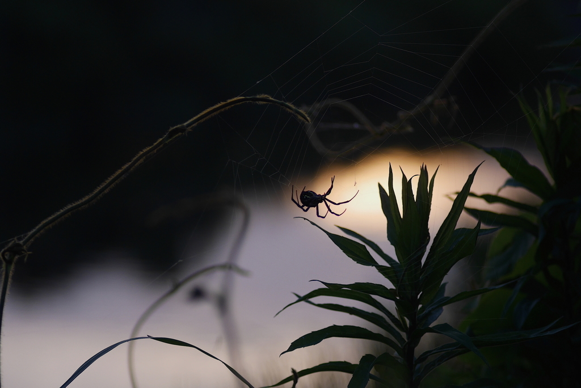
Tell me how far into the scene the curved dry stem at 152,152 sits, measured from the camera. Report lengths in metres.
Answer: 0.188
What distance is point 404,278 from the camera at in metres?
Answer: 0.220
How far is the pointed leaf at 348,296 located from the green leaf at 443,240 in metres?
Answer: 0.055
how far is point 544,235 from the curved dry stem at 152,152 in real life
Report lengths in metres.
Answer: 0.220
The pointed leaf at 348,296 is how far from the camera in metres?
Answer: 0.221
